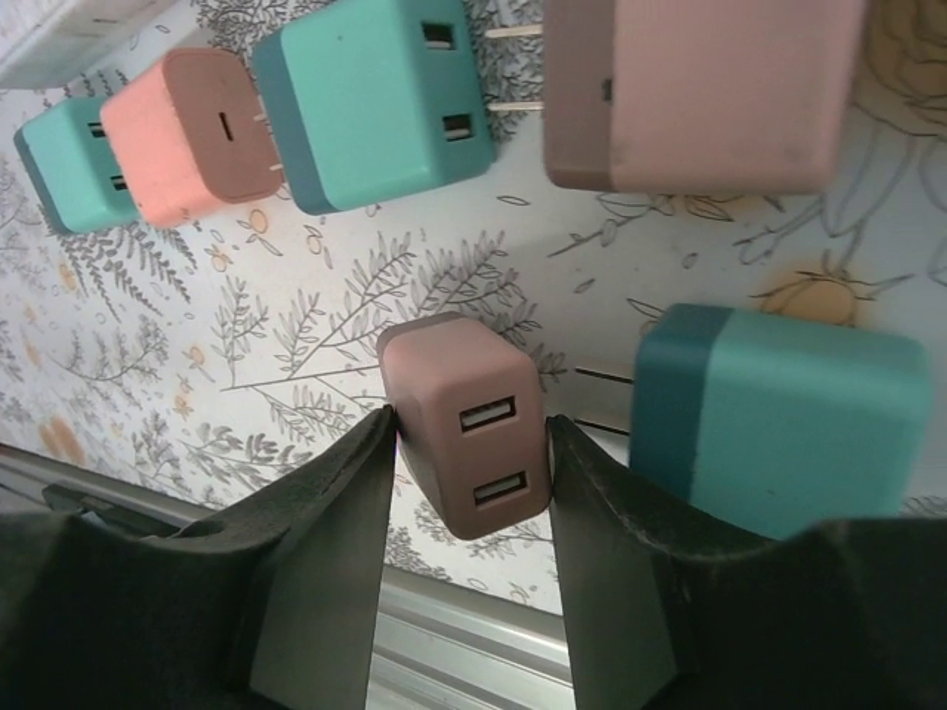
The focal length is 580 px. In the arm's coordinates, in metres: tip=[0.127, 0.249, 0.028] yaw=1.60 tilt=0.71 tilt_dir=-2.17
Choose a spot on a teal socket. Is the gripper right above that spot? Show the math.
Teal socket: pixel (370, 85)
Going straight down, the gripper lands at: (469, 427)
Error right in the image ~ -0.019 m
Error up in the image ~ 0.080 m
Image right, in the arm's axes = (cos(yaw), sin(yaw)) = (cos(1.60), sin(1.60)) = (-0.029, 1.000)
Image up, in the arm's axes = (-sin(yaw), cos(yaw)) = (-1.000, -0.029)
Move = error right * image right + error up * image up = -0.019 * (-0.029, 1.000) + 0.080 * (-1.000, -0.029) = (-0.079, -0.021) m
New position = tip + move = (0.127, 0.249) + (-0.079, -0.021) = (0.048, 0.228) m
Distance to move = sqrt((-0.079)**2 + (-0.021)**2) = 0.082 m
Lined up (within 0.02 m)? 0.082 >= 0.02, so no
